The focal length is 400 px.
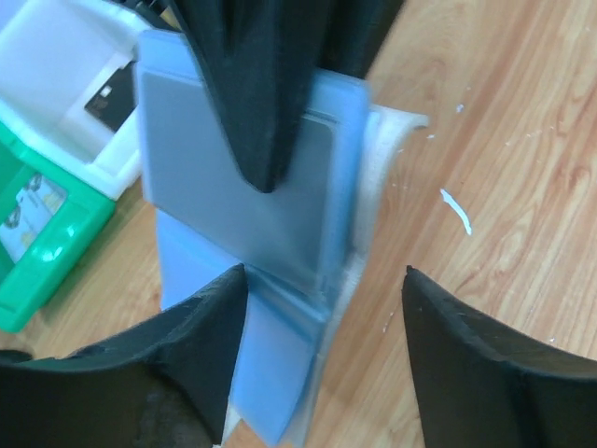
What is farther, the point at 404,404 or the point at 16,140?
the point at 16,140

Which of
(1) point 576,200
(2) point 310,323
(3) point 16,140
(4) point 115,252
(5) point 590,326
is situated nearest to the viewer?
(2) point 310,323

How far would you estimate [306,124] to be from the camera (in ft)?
0.35

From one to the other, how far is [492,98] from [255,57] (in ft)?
0.67

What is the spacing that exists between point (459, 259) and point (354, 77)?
0.15 metres

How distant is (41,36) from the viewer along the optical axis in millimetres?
378

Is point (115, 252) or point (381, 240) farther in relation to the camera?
point (115, 252)

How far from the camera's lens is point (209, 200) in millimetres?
145

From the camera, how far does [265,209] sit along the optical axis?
128 mm

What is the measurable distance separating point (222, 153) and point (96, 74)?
363 millimetres

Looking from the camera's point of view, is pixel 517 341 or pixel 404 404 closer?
pixel 517 341

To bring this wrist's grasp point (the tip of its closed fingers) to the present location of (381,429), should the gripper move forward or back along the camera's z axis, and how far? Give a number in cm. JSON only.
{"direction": "forward", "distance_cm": 6.3}

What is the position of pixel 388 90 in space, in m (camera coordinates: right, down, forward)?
(0.064, -0.095, 0.284)

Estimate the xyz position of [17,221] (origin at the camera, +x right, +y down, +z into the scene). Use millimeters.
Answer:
(-259, -2, 391)

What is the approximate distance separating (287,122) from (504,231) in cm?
16.8

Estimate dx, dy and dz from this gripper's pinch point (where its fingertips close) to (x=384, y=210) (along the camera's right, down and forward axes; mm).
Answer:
(45, -28, 105)

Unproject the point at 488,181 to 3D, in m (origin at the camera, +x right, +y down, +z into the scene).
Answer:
(0.114, -0.025, 0.233)

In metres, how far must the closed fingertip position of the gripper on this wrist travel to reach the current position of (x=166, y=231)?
0.07

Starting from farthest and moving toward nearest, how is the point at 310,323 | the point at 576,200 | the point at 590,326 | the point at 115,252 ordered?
the point at 115,252 > the point at 576,200 > the point at 590,326 > the point at 310,323

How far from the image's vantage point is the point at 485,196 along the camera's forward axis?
23.1 cm

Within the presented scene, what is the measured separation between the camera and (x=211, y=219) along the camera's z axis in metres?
0.15

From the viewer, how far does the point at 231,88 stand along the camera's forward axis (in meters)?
0.11

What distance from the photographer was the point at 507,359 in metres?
0.07

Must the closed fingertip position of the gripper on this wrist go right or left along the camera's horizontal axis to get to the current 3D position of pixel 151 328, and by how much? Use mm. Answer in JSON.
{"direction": "left", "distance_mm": 42}

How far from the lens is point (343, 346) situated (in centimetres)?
23.6

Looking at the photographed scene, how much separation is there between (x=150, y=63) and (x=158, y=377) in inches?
4.49

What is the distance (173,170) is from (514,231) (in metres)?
0.18
